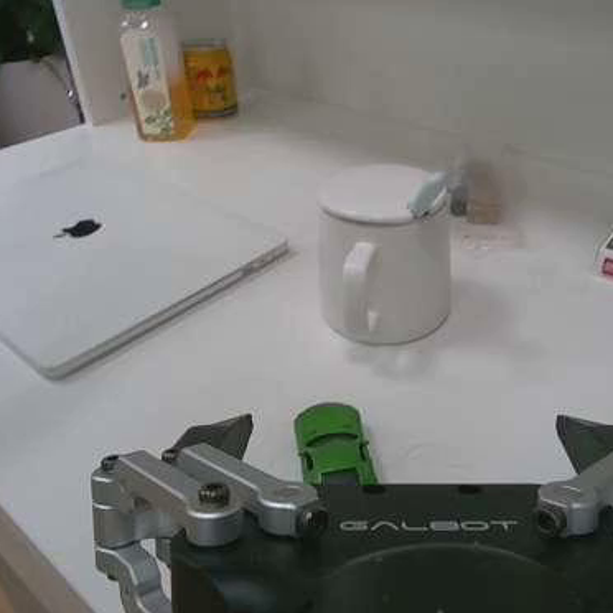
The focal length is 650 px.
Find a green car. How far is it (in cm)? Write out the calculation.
Pixel: (335, 445)
Edge pixels: (299, 453), (365, 440)
Size in pixels = √((365 − 299)² + (453 − 440)²) = 67 px
True size ≈ 3.5 cm
Depth = focal length × true size / size in pixels = 650 × 3.5 / 67 = 34.0 cm
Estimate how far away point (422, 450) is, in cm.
35.8
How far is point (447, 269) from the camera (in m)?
0.434
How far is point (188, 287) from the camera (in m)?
0.476
